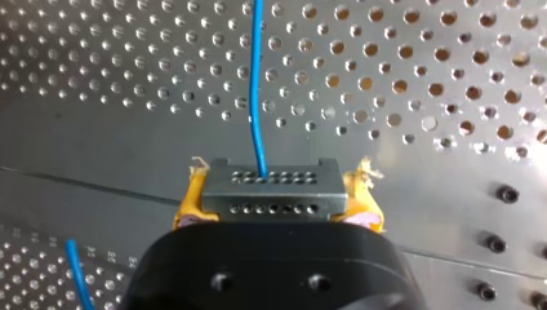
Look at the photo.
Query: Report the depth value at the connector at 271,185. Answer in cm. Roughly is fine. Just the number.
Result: 12
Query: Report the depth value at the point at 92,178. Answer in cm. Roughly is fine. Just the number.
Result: 31
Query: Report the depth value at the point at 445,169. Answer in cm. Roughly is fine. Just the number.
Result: 23
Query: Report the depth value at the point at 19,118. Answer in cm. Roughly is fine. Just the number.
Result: 33
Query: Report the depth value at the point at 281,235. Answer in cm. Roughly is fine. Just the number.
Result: 8
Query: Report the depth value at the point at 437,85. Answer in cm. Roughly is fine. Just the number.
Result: 23
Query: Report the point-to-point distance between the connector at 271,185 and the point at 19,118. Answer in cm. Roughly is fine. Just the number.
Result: 30
